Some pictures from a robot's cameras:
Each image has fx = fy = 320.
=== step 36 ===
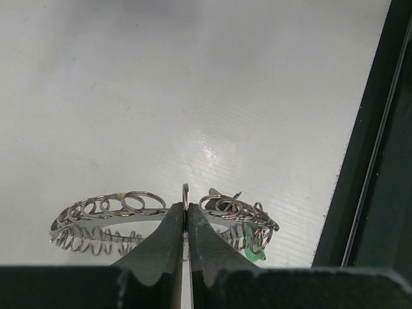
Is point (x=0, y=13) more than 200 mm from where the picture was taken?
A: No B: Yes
B
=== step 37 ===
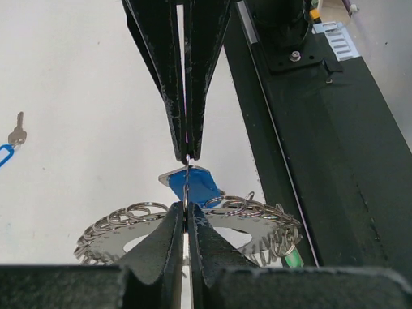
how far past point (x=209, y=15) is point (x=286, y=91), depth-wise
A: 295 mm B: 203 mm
A
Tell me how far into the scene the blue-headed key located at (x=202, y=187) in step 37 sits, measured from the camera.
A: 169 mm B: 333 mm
A
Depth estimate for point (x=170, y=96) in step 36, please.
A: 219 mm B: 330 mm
B
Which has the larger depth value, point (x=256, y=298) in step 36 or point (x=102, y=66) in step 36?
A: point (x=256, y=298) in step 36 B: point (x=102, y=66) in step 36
B
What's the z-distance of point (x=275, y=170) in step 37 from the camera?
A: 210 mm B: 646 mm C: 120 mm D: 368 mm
D
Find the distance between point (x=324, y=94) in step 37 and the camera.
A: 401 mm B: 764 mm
A
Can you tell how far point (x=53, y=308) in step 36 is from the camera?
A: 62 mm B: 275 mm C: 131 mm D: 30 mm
D
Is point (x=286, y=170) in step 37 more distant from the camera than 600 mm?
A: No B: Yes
A
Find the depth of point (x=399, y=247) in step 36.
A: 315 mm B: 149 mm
A
